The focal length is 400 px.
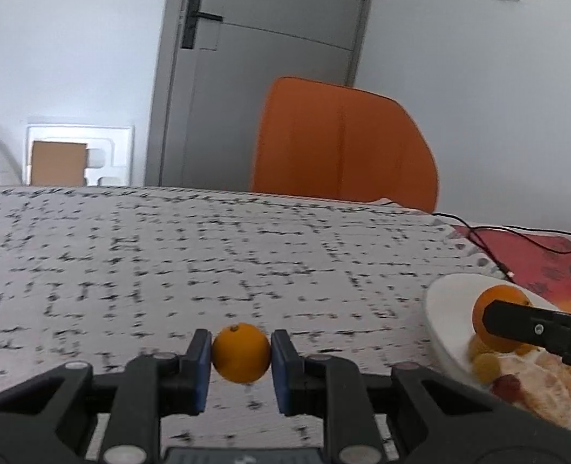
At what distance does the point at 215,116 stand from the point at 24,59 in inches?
33.76

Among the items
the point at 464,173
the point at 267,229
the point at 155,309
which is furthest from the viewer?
the point at 464,173

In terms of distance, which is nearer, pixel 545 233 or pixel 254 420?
pixel 254 420

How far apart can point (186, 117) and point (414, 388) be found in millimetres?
1657

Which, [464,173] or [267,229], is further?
[464,173]

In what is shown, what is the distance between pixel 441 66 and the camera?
4.068 ft

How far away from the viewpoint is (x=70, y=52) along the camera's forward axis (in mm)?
1314

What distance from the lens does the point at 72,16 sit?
124.8cm

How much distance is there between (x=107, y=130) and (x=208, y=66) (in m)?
0.490

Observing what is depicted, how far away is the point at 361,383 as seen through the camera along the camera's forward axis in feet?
0.290

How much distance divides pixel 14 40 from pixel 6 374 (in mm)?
1605

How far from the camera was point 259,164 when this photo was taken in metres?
0.699

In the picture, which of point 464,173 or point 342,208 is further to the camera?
point 464,173

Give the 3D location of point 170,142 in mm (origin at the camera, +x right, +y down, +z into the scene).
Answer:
(-478, -380, 1619)

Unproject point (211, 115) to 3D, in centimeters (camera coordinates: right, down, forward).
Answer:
(-30.6, -49.3, 162.9)

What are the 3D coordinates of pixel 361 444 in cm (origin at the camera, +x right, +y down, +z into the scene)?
(1.4, 3.7, 6.3)

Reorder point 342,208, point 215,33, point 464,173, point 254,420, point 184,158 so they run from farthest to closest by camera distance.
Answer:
point 184,158
point 215,33
point 464,173
point 342,208
point 254,420

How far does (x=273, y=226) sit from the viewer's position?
0.450 m

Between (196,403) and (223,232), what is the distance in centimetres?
32.4

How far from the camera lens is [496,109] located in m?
1.032

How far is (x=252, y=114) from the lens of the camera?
1.686m

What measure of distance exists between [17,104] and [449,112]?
164.1cm

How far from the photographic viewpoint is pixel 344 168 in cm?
87.5
